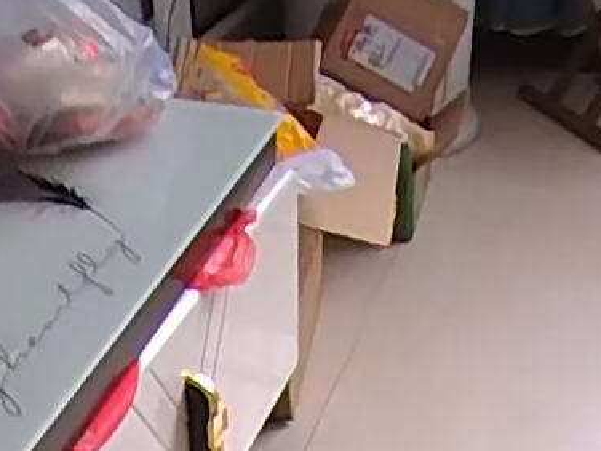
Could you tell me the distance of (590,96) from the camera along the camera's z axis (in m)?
2.071

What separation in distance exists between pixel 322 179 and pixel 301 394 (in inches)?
11.28

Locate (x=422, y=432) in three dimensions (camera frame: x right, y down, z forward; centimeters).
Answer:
(15.3, 26.0, 128.6)

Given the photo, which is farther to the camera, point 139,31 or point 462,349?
point 462,349

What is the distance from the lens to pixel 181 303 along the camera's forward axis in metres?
0.796

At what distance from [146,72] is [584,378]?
2.947 feet

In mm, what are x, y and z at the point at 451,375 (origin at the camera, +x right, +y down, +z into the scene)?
(209, 207, 1417)

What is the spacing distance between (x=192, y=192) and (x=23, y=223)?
0.193m

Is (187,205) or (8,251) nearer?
(8,251)

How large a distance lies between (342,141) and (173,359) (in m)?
0.680

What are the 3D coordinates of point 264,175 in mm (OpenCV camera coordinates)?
(-36, -50, 1017)

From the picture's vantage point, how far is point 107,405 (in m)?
0.674

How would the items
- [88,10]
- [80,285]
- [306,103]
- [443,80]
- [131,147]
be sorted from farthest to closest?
[443,80]
[306,103]
[131,147]
[88,10]
[80,285]

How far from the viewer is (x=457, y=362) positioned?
1.447m

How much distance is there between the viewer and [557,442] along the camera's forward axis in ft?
4.391

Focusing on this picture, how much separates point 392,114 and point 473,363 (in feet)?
1.251

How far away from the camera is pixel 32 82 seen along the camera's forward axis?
0.818 m

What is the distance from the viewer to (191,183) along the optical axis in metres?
0.959

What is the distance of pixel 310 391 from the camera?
1230 mm

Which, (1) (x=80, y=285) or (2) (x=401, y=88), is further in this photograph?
(2) (x=401, y=88)

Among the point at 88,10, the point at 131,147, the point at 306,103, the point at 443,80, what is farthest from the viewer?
the point at 443,80

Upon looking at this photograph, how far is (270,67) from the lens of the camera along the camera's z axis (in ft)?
4.644

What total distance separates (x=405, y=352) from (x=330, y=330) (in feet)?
0.409
